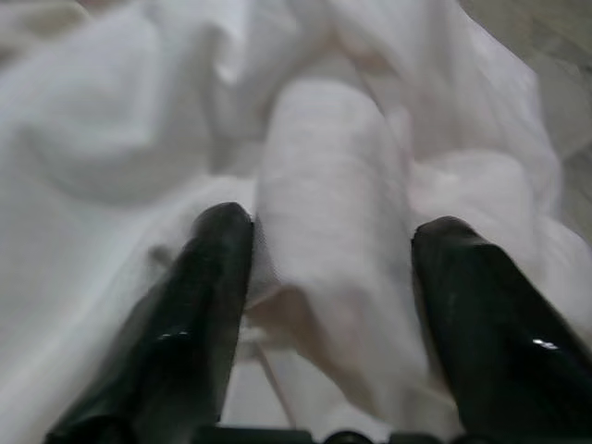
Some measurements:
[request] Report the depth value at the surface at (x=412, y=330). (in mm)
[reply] Seen from the camera, the surface at (x=412, y=330) lies at a depth of 76mm.
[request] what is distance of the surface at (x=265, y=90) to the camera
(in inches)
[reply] The camera sees the surface at (x=265, y=90) at a depth of 4.3in.
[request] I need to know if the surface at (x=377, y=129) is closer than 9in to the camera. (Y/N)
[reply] Y.
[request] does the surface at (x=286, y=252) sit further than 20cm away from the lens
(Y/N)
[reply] N.
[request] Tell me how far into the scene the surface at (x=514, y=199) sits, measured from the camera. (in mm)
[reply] Relative to the camera, the surface at (x=514, y=199) sits at a depth of 112mm.
